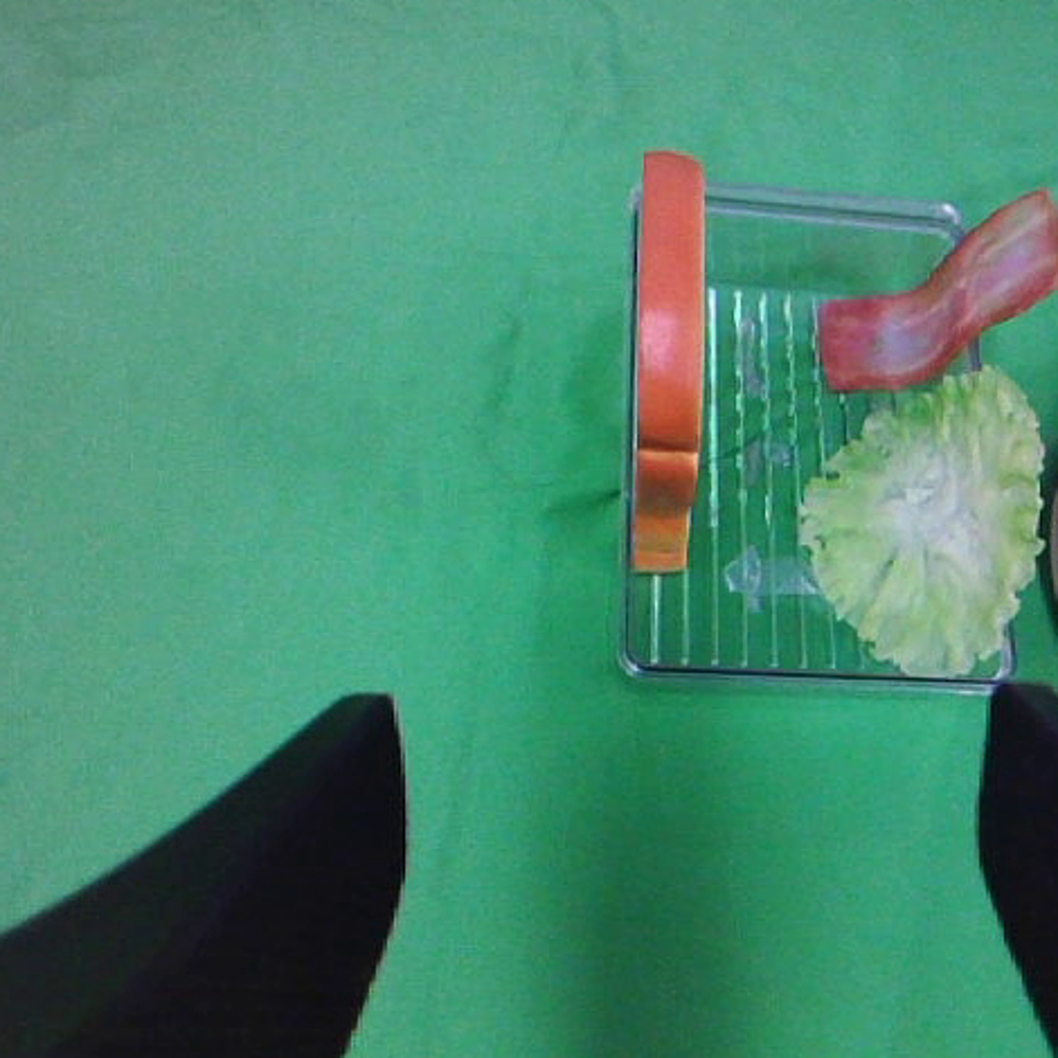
I want to know how far the lettuce leaf is from the camera. A rough figure will do.
=> around 427 mm
need width of the lettuce leaf
A rough figure will do.
=> around 99 mm
